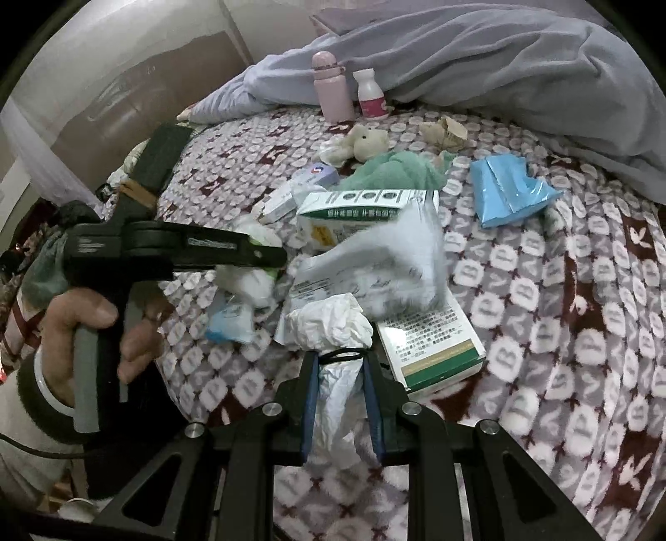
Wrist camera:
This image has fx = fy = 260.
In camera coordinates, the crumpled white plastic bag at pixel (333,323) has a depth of 11 cm.
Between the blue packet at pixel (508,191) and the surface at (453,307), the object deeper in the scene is the blue packet at pixel (508,191).
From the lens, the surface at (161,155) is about 11 cm away.
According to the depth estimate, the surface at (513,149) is 24 cm from the camera.
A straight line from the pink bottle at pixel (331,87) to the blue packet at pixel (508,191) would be 41 cm long.
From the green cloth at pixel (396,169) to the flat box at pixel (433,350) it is 18 cm.
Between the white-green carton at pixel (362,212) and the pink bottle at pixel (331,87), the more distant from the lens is the pink bottle.
